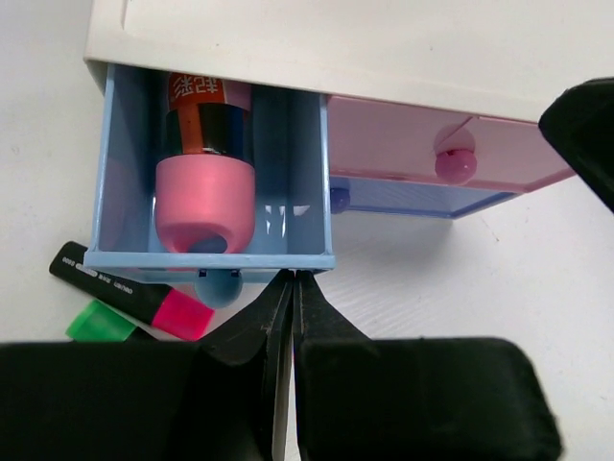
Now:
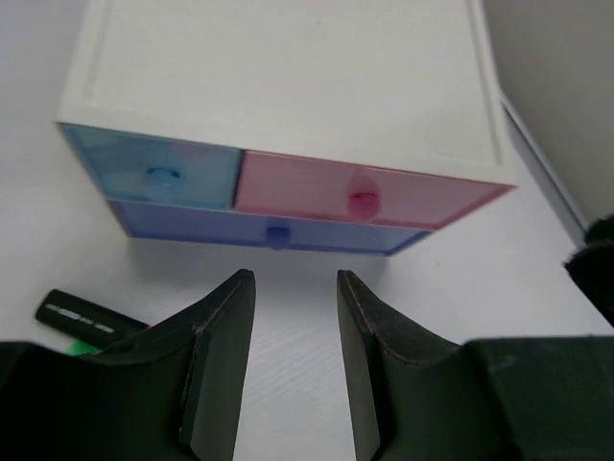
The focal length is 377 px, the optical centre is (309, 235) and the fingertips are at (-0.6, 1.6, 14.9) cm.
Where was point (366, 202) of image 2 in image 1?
[462, 162]
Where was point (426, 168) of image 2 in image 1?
[530, 114]
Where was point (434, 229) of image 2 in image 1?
[523, 190]
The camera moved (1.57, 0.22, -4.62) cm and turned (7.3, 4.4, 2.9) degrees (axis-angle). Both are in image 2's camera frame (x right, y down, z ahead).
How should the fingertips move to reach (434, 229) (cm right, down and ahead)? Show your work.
Match in image 1: (523, 190)
Lens distortion: small
With the camera's turn undone = (523, 190) rotated by (-7.3, -4.4, -2.9) degrees = (483, 230)
Disparity in x = 483 - 434 = 49 px
Pixels from centre = 483 - 309 = 174 px
Depth = (focal length * move right - pixels from centre * move ahead) / disparity = (377 * 1.57 - 174 * (-4.62)) / 49 = (591.89 - (-803.88)) / 49 = 1395.77 / 49 = 28.5 cm
Right of the camera = (x - centre x) * depth / focal length = (434 - 309) * 28.5 / 377 = 9.4 cm
Down from the camera = (y - centre y) * depth / focal length = (229 - 235) * 28.5 / 377 = -0.5 cm
From the fingertips = (right, down, depth) - fingertips = (9.4, -0.5, 28.5) - (-0.6, 1.6, 14.9) = (10.0, -2.1, 13.6) cm
Between the fingers? no
